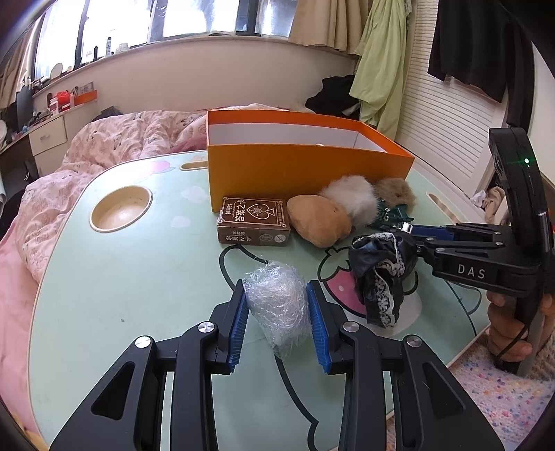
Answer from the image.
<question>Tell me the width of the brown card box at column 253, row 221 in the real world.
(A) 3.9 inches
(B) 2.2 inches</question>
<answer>(B) 2.2 inches</answer>
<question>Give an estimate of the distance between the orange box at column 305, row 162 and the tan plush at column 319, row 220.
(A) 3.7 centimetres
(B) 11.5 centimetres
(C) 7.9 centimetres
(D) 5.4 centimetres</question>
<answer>(D) 5.4 centimetres</answer>
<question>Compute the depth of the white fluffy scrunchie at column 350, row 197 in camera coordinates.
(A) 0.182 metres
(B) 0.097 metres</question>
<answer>(A) 0.182 metres</answer>
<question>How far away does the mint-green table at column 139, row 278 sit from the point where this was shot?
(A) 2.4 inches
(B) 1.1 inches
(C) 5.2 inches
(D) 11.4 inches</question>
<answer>(C) 5.2 inches</answer>
